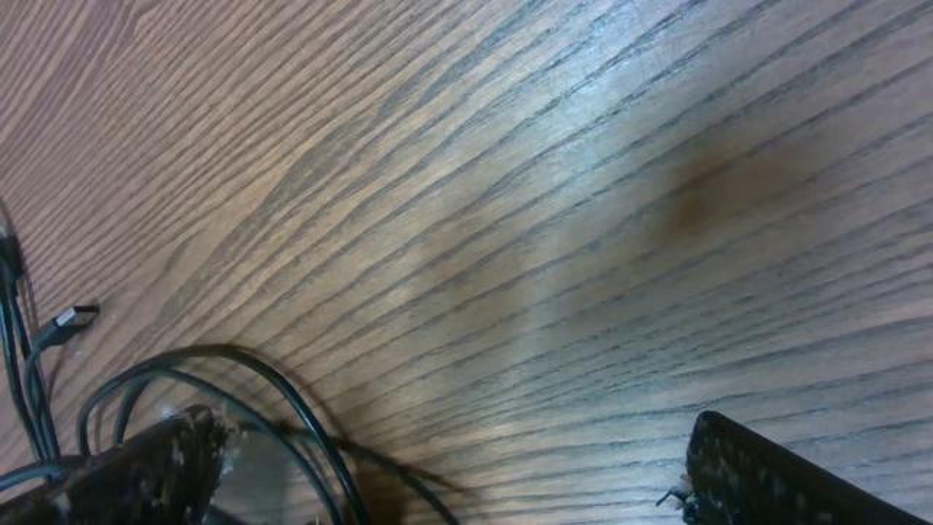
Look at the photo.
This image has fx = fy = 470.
How far must the end effector move forward until its tips are level with the black plug at (79, 315), in metres? 0.14 m.
How far should the hand move laterally to line up with the black plug at (79, 315), in metres? 0.20 m left.
